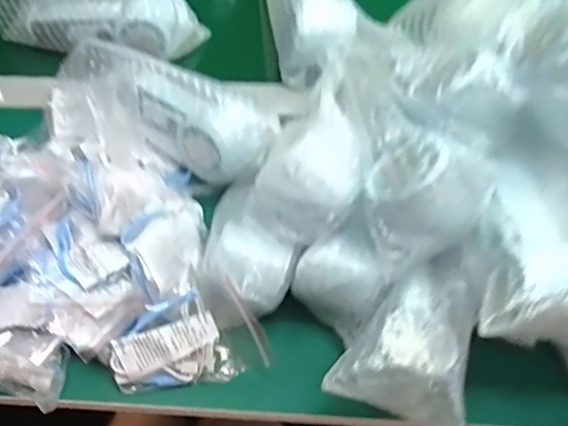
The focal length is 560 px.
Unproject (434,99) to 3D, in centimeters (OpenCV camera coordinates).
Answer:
(10.3, -7.8, 47.1)

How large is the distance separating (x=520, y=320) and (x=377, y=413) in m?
0.124

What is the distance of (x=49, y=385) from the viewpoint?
0.396 m

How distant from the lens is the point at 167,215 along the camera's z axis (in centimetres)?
45.2

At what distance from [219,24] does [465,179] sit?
24.30 inches

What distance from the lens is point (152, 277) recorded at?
0.406 metres

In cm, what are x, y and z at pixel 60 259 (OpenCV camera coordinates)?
(-18.3, 3.7, 43.8)

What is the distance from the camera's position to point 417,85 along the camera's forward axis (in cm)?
49.5

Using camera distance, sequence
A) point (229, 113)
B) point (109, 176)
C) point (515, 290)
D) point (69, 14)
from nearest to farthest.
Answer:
point (515, 290), point (109, 176), point (229, 113), point (69, 14)

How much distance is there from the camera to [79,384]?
41.2cm

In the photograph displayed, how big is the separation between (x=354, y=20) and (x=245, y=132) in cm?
18.7

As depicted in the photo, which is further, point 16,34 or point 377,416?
point 16,34

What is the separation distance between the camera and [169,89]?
19.60 inches

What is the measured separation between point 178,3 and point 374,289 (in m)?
0.325

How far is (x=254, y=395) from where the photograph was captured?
1.465 feet

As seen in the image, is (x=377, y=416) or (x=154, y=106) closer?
(x=377, y=416)

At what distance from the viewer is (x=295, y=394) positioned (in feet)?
1.466

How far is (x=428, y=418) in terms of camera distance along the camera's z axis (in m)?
0.440

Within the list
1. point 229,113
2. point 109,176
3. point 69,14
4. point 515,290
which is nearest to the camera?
point 515,290

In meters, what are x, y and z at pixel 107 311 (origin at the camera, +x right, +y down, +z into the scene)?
(-0.138, 0.076, 0.421)

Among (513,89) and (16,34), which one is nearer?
(513,89)

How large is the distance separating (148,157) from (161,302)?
0.460 feet

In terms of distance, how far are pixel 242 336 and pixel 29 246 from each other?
19.2cm
